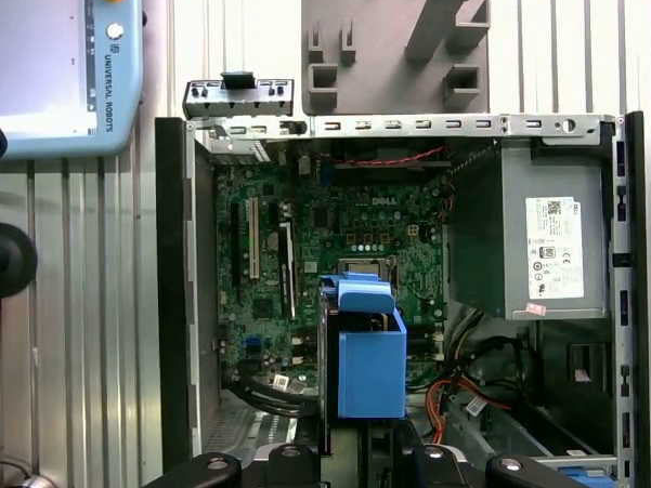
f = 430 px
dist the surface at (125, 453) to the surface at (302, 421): 17.6 inches
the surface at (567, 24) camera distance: 19.3 inches
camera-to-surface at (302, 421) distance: 5.3 inches
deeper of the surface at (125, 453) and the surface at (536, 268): The surface at (125, 453)
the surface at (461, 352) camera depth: 18.1 inches
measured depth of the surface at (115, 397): 18.7 inches
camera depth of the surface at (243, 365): 17.4 inches
